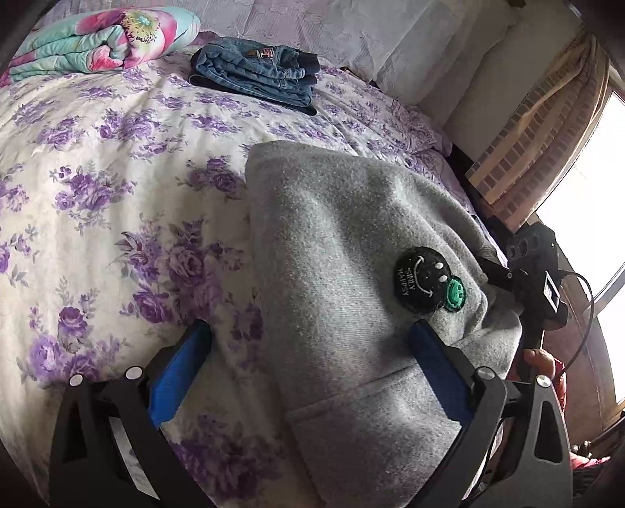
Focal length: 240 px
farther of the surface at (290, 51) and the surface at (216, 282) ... surface at (290, 51)
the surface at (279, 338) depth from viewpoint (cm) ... 8.8
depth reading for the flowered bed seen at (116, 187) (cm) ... 11.2
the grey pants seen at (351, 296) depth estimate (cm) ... 9.9
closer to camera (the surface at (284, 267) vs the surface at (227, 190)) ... surface at (284, 267)
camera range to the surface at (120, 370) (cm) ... 6.6
